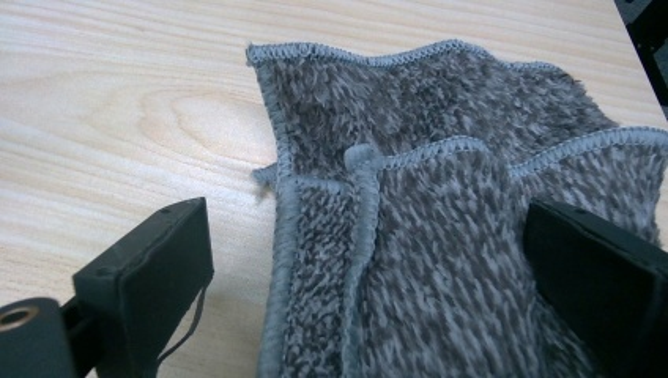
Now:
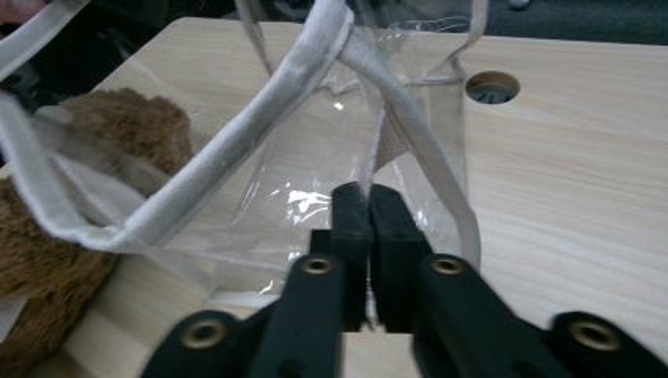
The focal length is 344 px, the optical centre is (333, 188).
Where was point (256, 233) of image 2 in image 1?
out of view
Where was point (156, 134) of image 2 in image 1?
out of view
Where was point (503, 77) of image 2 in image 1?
out of view
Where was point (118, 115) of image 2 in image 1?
out of view
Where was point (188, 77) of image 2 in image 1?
out of view
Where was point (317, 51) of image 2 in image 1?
moved
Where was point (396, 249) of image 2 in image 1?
on the gripper
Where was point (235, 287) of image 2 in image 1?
out of view
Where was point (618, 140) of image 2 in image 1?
out of view
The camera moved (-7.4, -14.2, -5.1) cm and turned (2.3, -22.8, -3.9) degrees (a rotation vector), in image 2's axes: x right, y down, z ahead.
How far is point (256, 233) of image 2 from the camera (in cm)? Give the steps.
In image 1: out of view, so can't triangulate
Estimated depth ≈ 29.6 cm
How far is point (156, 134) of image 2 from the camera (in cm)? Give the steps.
In image 1: out of view, so can't triangulate
Estimated depth ≈ 27.7 cm
